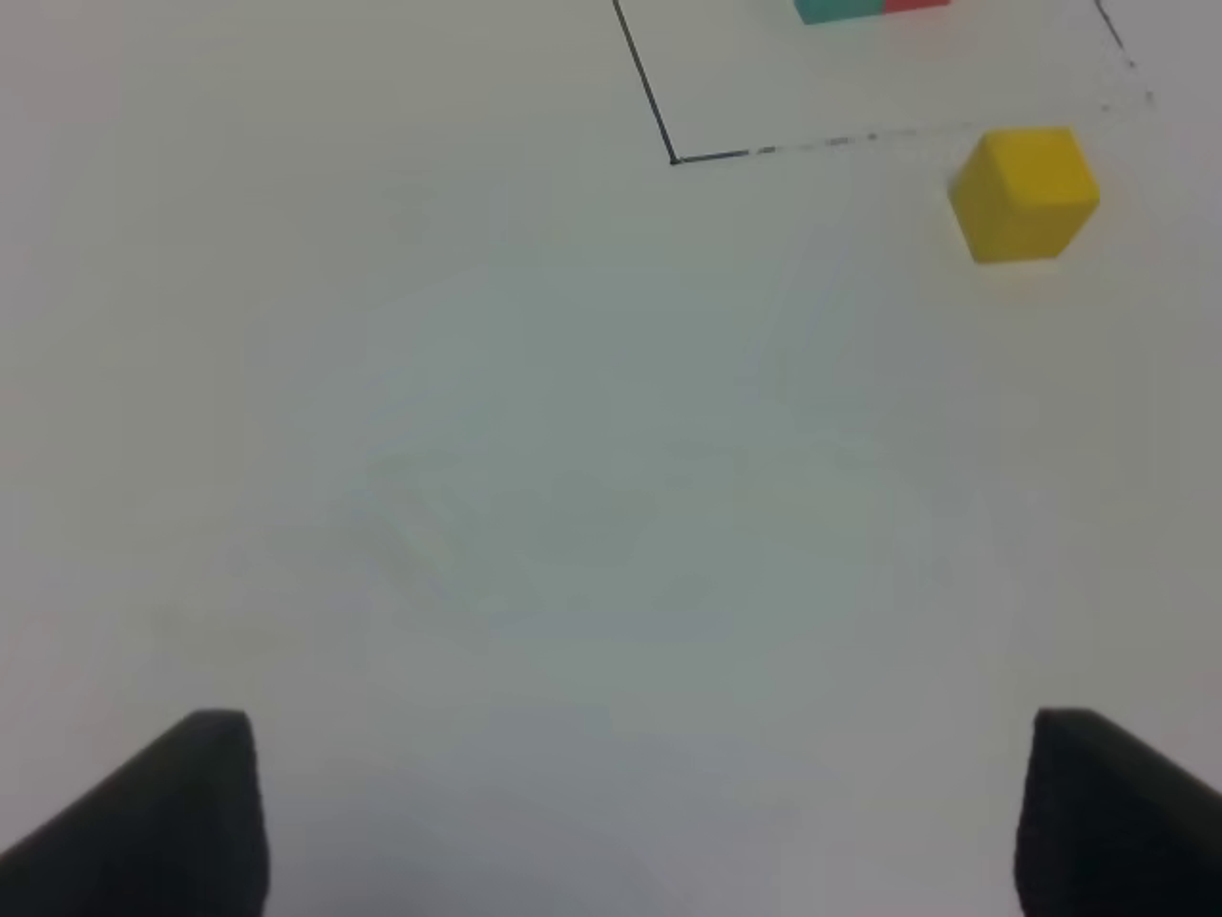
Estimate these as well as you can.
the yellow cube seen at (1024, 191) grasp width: 0.058 m
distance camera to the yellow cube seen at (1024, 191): 0.455 m
